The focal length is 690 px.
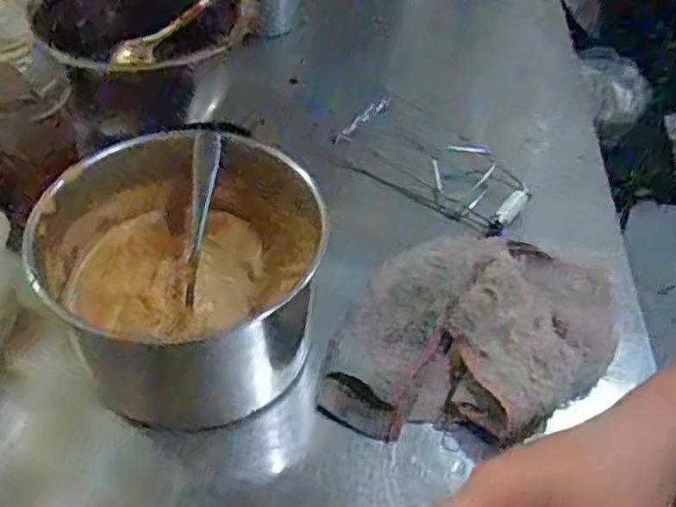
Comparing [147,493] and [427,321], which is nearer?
[147,493]

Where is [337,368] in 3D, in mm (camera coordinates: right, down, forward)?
(0, 85, 510)

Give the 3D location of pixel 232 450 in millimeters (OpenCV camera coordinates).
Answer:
(-73, 137, 480)

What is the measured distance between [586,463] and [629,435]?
0.022 meters

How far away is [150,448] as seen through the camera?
47.1cm

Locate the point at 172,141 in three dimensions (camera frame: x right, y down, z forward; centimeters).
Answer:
(-12.8, -8.6, 53.2)

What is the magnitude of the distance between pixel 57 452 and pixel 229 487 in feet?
0.384

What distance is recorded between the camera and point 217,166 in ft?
1.756

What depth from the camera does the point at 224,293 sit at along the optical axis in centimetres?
54.0

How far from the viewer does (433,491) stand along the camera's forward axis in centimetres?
46.6

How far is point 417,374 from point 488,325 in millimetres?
63

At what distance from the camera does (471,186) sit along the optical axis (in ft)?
2.339

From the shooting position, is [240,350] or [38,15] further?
[38,15]

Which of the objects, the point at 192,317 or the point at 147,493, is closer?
the point at 147,493

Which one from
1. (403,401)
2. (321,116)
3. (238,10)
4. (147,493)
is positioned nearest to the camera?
(147,493)

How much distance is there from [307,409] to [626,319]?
26.9cm

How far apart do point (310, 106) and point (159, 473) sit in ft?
1.721

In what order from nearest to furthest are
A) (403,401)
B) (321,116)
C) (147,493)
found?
(147,493) → (403,401) → (321,116)

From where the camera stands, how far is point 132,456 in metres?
0.466

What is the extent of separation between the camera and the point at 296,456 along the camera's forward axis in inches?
18.96

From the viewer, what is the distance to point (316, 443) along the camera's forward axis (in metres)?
0.489

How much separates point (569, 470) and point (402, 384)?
0.794 ft

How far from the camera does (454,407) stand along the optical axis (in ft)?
1.616
